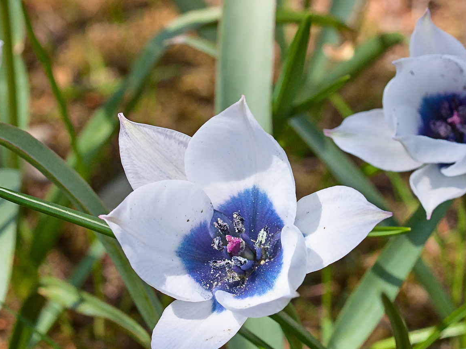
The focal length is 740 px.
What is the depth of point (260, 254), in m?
0.149
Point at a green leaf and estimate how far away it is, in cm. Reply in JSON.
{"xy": [376, 285], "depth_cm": 18.2}
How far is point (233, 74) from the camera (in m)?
0.198
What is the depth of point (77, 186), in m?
0.156
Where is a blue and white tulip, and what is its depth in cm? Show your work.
Position in the image: (224, 227)
Endpoints: (102, 215), (357, 243)
Size in pixels = √((357 − 102)² + (243 − 215)²) = 257 px
Real size ≈ 4.9 cm
Depth = focal length × real size / size in pixels = 740 × 4.9 / 257 = 14.1 cm
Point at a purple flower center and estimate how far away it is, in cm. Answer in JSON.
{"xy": [455, 116], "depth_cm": 17.9}
